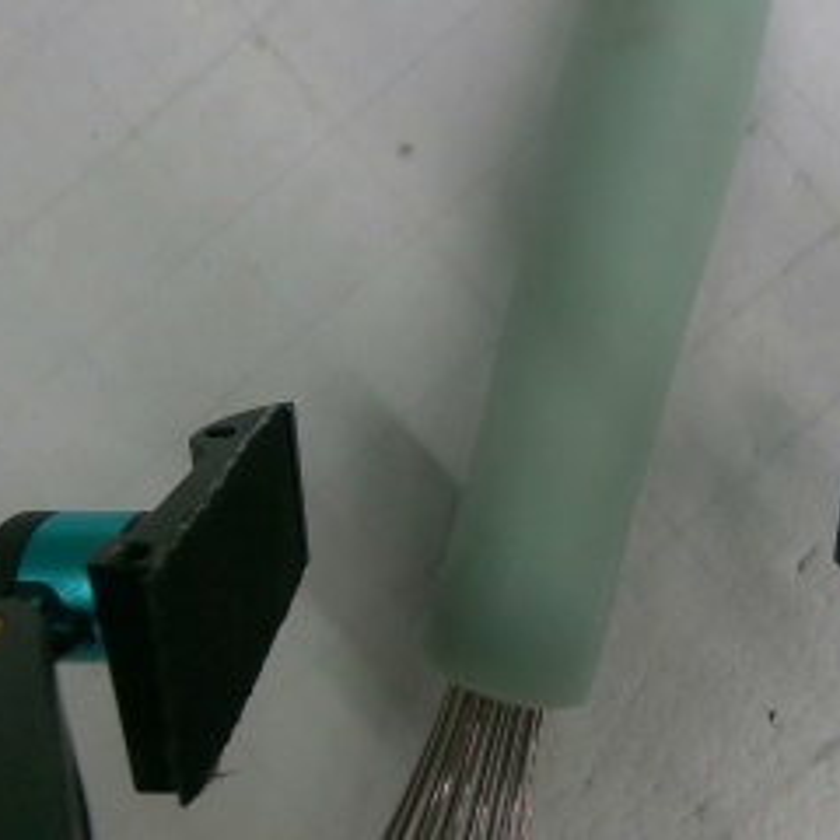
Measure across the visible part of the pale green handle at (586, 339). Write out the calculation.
Physical span ≈ 2.1 cm
Edge pixels: (510, 321), (673, 360)
Apparent span = √((673 - 510)² + (360 - 321)²) = 168 px
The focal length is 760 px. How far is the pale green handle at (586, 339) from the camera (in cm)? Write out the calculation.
Depth = focal length × physical span / apparent span = 760 × 2.1 / 168 = 9.5 cm
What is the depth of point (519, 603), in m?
0.090
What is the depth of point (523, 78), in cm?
10.9
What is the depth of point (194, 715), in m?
0.067
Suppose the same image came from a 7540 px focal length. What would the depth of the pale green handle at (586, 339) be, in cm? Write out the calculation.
Depth = focal length × physical span / apparent span = 7540 × 2.1 / 168 = 94.2 cm
